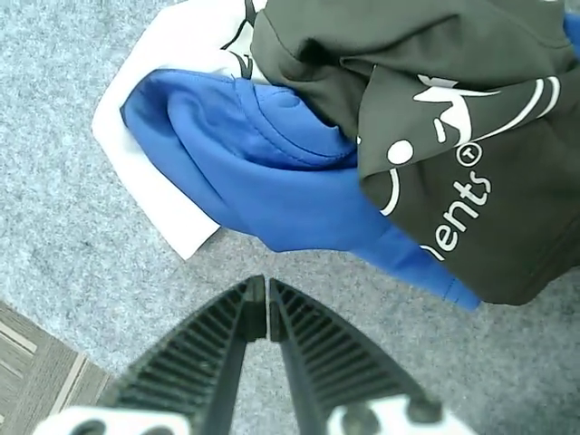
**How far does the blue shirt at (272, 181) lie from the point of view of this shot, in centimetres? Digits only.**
18.9

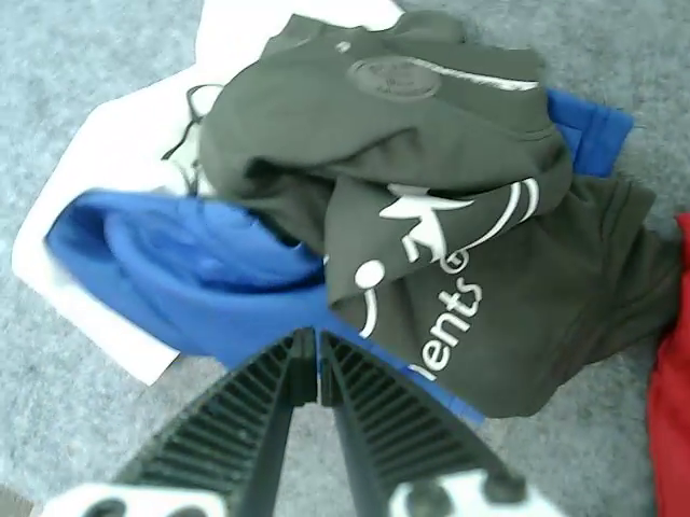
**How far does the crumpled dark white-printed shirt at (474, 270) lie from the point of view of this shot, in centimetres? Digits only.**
21.6

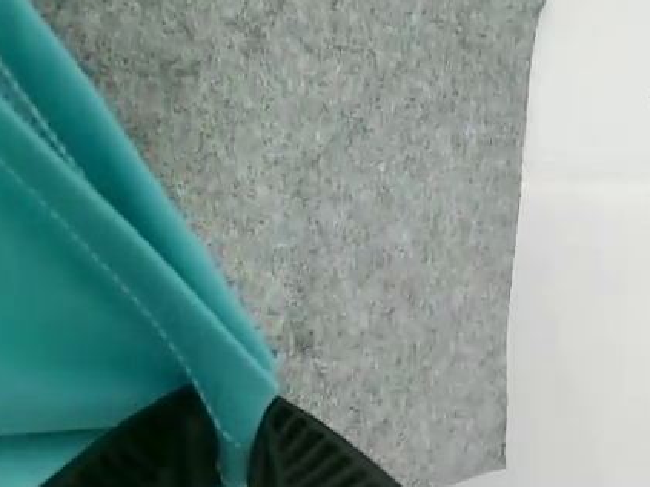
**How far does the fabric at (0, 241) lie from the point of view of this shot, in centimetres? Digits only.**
12.8

